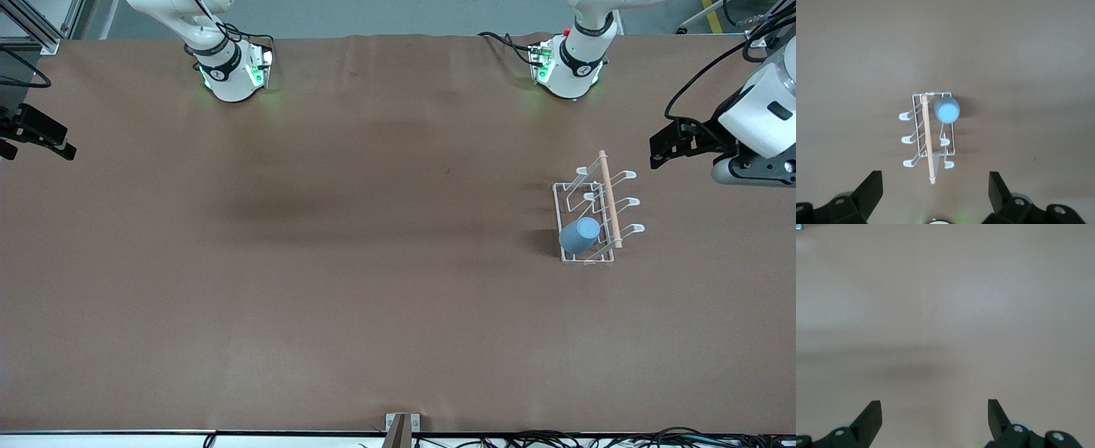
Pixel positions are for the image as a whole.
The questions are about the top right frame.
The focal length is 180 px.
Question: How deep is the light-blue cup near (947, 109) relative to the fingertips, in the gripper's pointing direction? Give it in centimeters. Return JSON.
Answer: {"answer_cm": 31.5}

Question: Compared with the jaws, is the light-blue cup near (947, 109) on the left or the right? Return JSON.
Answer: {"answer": "right"}

